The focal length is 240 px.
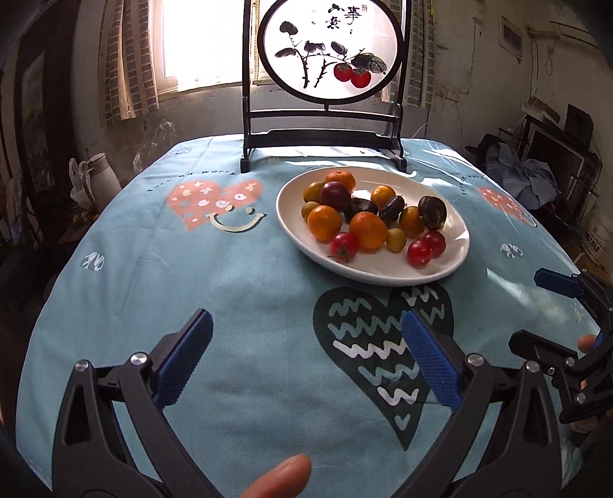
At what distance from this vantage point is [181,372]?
74 mm

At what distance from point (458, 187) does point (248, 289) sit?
1.498ft

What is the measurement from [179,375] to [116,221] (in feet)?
1.083

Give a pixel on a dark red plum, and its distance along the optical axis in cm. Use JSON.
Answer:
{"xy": [335, 194], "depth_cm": 27.7}

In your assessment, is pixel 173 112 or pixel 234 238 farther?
pixel 173 112

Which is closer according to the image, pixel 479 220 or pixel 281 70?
pixel 479 220

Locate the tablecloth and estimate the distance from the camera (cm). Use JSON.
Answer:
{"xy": [229, 287], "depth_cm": 22.1}

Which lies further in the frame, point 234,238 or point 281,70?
point 281,70

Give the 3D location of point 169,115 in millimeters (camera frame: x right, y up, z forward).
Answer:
(-673, 625, 882)

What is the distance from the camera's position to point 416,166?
491 millimetres

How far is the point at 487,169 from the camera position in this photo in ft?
2.916

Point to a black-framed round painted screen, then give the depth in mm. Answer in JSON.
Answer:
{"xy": [325, 77], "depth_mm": 405}

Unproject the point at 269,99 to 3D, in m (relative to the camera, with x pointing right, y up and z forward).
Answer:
(-0.175, 0.669, 0.938)

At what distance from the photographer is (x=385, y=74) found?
38.3 cm

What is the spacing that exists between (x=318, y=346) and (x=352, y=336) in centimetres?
3.1

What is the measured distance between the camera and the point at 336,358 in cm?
17.5

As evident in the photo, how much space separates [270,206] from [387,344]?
24.0 cm

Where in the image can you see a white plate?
(452, 261)

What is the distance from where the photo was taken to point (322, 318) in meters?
0.205

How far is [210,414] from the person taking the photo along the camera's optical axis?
0.130m

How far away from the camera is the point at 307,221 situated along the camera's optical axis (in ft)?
0.893

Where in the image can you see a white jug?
(95, 180)

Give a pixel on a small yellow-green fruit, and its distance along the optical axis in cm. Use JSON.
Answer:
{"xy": [395, 240], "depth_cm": 25.6}
